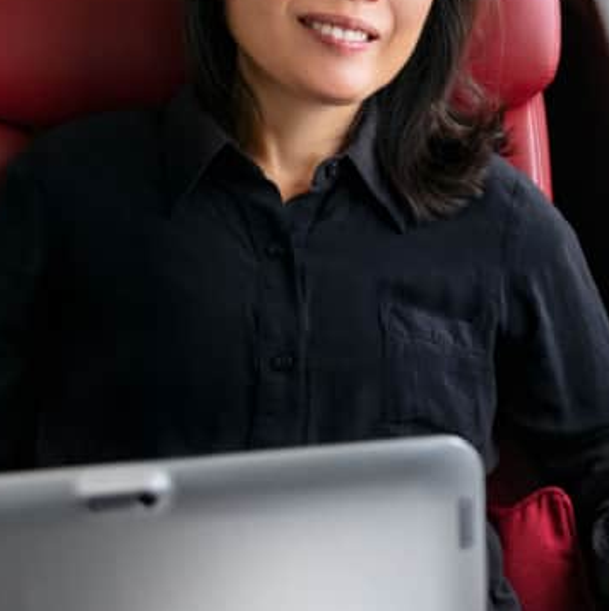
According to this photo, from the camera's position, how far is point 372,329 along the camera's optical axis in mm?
1082

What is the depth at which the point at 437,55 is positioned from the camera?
1.17m

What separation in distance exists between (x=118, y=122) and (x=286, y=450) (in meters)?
0.62

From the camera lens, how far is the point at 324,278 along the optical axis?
1.08 m

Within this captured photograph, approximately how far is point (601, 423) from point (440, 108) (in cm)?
32

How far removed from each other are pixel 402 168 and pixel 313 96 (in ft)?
0.36

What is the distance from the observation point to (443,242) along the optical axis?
3.64 ft

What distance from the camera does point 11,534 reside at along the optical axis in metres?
0.61

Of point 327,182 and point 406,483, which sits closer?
point 406,483

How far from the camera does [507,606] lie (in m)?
1.09

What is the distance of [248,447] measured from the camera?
106 cm

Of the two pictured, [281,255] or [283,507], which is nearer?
[283,507]

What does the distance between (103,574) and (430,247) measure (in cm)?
55

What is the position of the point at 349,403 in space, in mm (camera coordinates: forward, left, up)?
(1077, -38, -81)

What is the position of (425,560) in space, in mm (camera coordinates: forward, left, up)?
(639, -60, -126)

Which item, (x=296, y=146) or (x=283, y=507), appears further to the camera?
(x=296, y=146)

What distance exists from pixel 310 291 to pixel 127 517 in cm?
49

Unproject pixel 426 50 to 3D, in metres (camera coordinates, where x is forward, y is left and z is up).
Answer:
(1.18, -0.11, 0.24)

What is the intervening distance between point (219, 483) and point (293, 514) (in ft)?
0.13

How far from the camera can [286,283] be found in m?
1.08

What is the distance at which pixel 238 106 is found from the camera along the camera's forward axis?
115cm
